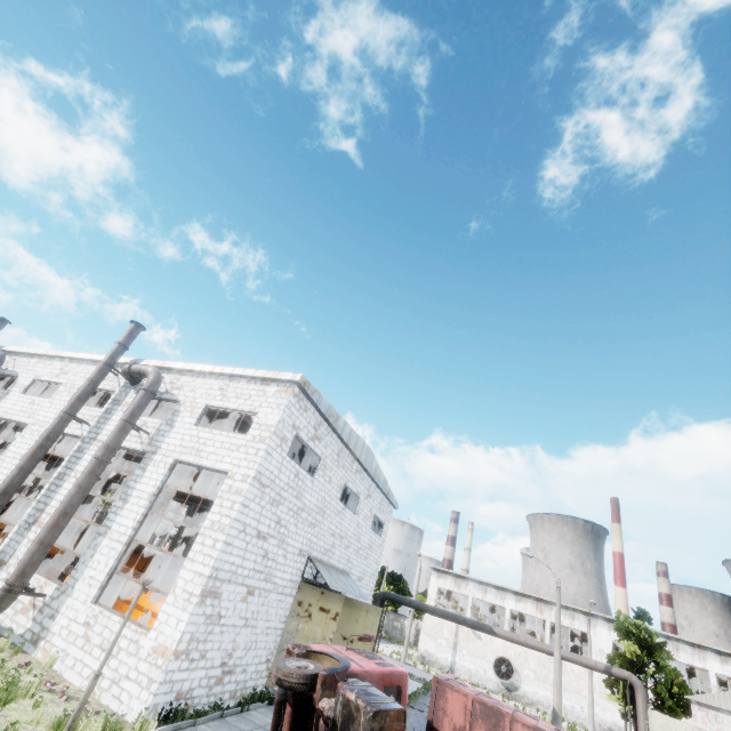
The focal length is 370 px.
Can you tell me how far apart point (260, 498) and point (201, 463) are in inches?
110

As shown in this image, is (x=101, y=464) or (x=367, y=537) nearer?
(x=101, y=464)

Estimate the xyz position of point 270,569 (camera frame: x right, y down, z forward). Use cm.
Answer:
(-384, 821, 1471)

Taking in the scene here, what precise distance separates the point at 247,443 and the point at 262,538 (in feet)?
12.1

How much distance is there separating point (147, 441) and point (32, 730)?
925cm

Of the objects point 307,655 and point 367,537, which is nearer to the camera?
point 307,655

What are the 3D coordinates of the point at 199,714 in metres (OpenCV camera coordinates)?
(-5.22, 10.96, 11.48)

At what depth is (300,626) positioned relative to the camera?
16500 millimetres

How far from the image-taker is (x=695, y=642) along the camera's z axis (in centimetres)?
3556

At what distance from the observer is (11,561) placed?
14.2 metres

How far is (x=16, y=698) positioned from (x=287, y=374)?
1148cm

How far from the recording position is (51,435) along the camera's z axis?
16.2 metres

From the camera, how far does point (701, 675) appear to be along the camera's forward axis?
1756 inches

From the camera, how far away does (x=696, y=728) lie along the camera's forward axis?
17.5 m

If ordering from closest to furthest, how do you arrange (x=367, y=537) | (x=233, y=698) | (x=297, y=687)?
(x=297, y=687) < (x=233, y=698) < (x=367, y=537)

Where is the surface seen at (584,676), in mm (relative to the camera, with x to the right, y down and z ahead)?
(21936, 31215, 36656)

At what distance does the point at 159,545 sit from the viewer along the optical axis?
59906 mm

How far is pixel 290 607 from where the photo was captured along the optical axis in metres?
16.3

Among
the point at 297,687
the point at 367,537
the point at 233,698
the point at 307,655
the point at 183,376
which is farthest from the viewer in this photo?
the point at 367,537

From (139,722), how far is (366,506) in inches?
611

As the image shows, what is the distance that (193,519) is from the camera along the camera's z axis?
33781 mm

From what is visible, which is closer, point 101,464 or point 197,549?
point 197,549

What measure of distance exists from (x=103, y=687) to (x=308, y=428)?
10.2 metres
